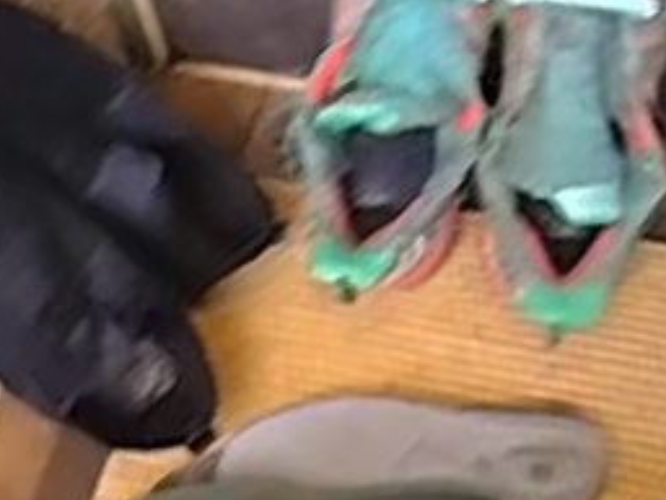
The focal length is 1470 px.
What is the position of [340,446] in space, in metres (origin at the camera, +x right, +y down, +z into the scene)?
(0.005, 0.119, 0.902)

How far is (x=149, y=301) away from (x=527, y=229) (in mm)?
225

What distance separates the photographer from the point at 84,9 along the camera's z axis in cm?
103.0

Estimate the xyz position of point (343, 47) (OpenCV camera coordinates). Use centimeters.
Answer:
(0.6, -12.4, 90.3)

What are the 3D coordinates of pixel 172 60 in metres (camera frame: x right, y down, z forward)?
(-0.119, -0.141, 1.102)

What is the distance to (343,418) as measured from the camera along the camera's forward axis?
2.993ft

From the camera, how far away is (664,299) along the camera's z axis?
95.0 cm

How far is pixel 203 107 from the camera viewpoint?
3.646ft

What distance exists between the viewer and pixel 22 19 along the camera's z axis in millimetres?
874

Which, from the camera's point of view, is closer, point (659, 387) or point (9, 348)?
point (9, 348)

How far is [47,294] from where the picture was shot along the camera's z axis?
31.42 inches

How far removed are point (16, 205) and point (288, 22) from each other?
0.273 meters

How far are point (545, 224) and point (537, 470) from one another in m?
0.146

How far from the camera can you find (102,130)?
2.962ft

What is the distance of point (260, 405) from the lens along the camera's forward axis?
94.3 cm

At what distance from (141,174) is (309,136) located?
107 millimetres

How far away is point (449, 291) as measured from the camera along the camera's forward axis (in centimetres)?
96.4

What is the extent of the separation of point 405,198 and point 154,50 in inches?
10.02

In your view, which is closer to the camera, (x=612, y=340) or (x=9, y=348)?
(x=9, y=348)

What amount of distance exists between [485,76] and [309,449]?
250 mm
